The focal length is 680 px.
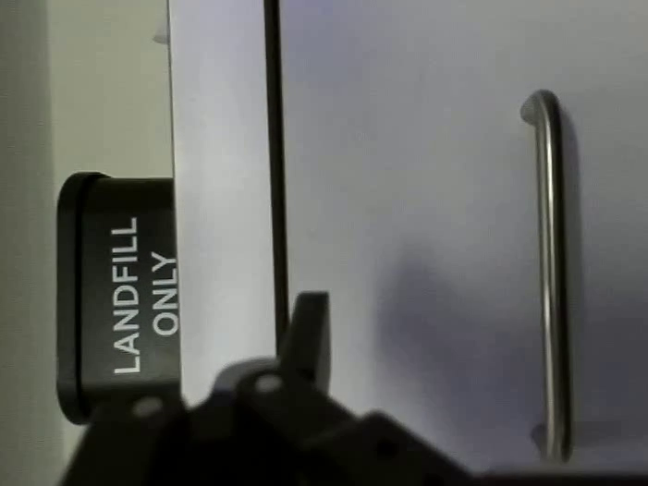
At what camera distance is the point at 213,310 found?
0.850 feet

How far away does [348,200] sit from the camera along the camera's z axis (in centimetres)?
21.7

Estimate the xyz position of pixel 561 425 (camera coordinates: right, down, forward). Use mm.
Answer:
(68, 53, 190)

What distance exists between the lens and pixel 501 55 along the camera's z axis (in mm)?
208

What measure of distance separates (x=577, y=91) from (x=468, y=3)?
4.5cm

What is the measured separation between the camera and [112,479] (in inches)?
3.72

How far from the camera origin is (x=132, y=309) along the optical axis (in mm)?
493

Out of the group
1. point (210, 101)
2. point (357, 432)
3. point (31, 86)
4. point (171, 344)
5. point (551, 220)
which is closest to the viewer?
point (357, 432)

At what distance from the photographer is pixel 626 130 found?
0.651ft

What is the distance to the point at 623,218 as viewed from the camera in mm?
197

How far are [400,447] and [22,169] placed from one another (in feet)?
3.072

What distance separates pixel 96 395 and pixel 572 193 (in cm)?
39.2

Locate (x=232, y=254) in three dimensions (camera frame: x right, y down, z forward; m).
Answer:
(-0.034, 0.004, 0.259)

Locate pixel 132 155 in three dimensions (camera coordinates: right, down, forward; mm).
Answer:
(-250, -116, 921)

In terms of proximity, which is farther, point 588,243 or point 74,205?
point 74,205

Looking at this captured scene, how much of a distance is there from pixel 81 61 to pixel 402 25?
2.624ft

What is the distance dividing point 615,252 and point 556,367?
1.55 inches

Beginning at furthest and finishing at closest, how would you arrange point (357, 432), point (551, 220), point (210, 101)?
1. point (210, 101)
2. point (551, 220)
3. point (357, 432)

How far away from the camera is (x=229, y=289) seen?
25.9cm

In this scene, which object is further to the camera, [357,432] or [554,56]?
[554,56]

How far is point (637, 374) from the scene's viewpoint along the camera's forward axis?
194mm

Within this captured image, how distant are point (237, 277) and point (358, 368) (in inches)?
2.61

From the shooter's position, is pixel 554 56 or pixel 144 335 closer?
pixel 554 56
